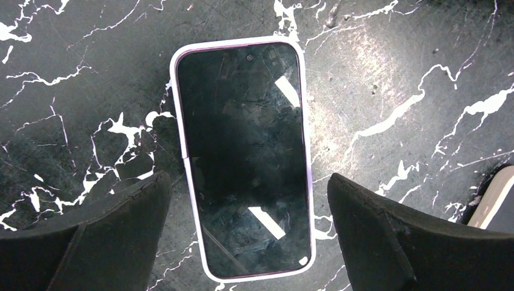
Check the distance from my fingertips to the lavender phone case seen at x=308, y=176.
38 millimetres

